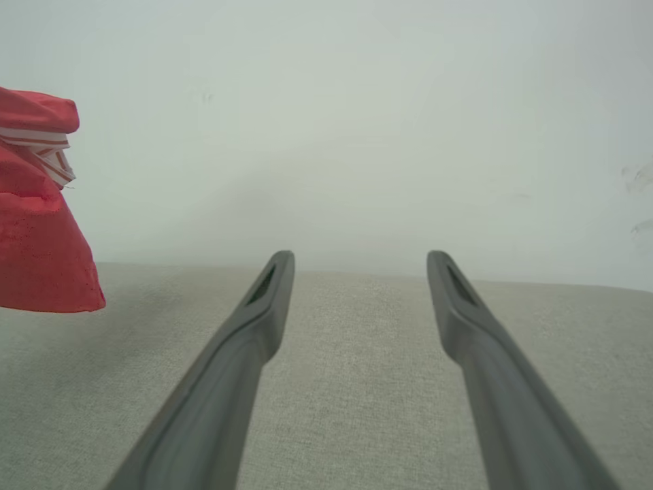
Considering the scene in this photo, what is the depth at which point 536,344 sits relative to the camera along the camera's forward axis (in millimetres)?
315

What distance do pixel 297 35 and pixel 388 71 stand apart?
156 millimetres

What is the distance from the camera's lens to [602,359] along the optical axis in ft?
0.949

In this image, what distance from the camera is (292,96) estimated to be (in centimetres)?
56.4

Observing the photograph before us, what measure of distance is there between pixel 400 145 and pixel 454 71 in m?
0.136

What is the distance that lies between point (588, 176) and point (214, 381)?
0.631 meters

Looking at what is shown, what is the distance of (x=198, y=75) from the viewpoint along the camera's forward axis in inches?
23.26

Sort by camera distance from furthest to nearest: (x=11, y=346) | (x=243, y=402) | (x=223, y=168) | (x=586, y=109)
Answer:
1. (x=223, y=168)
2. (x=586, y=109)
3. (x=11, y=346)
4. (x=243, y=402)

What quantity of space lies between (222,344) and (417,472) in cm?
21.7

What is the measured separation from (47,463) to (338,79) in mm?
567

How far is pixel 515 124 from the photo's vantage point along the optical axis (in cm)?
49.2

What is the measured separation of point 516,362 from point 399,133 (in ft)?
1.736

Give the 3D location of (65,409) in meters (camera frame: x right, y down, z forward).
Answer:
(-0.232, 0.146, 0.305)

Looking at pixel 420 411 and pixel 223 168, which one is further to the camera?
pixel 223 168

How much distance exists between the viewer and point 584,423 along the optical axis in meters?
0.235

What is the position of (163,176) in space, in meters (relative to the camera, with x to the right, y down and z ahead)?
(-0.329, -0.139, 0.697)

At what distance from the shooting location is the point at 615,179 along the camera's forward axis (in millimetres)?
484

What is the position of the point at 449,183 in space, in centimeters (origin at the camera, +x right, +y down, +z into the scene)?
(21.3, -10.7, 55.5)

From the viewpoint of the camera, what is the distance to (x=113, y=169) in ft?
2.372

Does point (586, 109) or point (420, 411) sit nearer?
point (420, 411)

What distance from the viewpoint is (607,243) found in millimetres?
525

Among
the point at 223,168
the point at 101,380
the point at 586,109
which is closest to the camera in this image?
the point at 101,380

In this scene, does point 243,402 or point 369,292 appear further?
point 369,292
